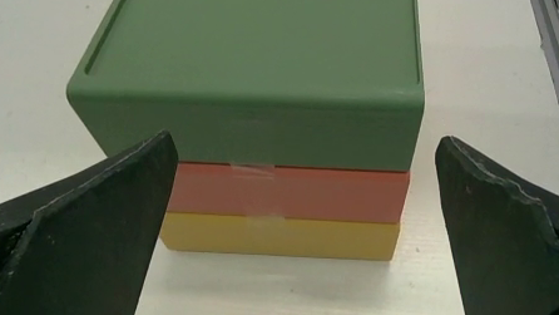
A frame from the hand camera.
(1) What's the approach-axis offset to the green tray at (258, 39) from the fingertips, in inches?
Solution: 5.1 inches
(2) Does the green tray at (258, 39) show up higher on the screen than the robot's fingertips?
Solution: yes
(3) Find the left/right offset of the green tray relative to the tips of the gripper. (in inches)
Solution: left: 1.4 inches
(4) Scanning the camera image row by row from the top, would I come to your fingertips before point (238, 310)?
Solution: yes
